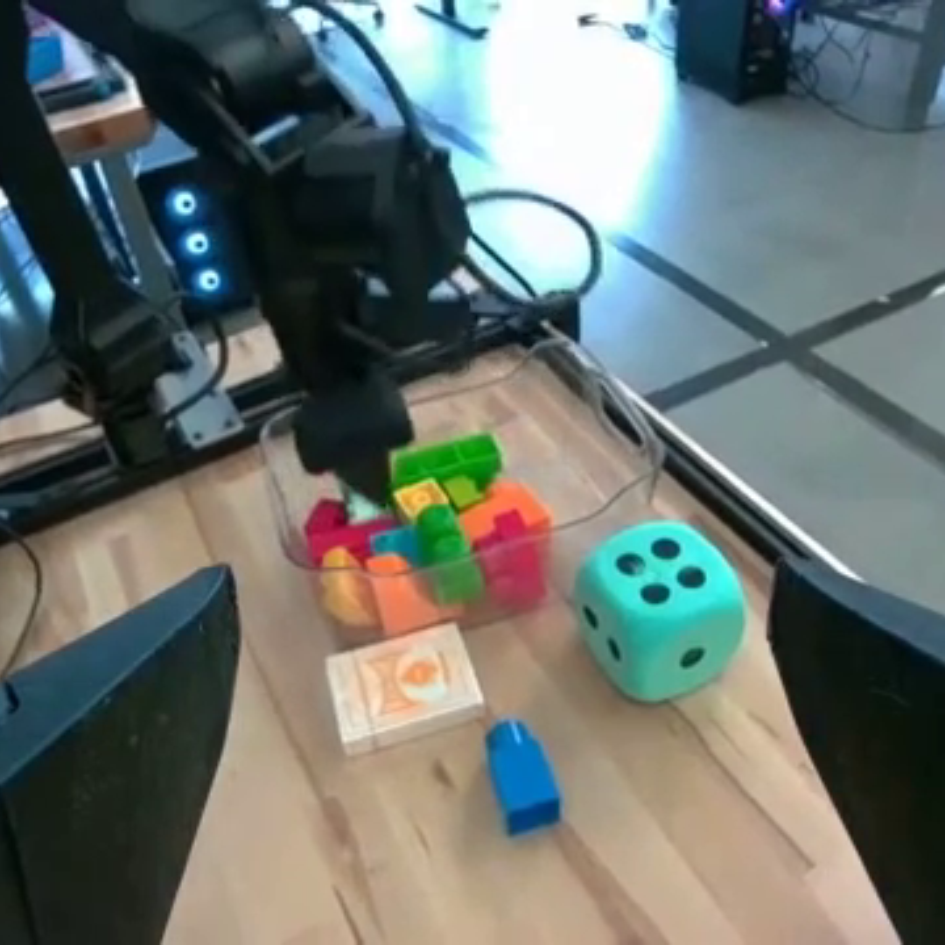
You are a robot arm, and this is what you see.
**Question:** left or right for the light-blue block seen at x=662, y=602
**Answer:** right

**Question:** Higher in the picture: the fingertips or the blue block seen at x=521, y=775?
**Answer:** the fingertips

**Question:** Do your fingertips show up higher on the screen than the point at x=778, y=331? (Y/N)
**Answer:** N

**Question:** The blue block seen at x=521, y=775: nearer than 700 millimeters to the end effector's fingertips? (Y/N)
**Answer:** Y

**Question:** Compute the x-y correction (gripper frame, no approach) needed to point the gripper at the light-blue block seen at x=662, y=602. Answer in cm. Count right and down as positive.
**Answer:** (12, 20)

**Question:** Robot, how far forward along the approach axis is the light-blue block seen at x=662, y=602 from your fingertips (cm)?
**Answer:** 35

